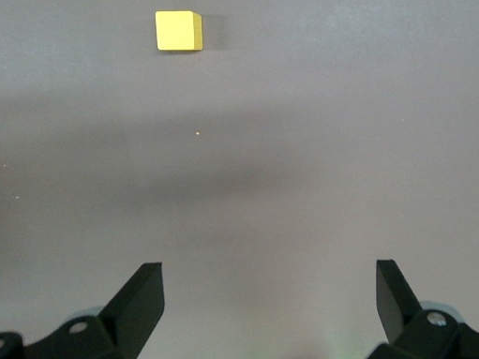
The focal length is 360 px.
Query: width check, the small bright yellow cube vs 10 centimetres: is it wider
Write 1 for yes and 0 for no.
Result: 0
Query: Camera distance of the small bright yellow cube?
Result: 47.2 centimetres.
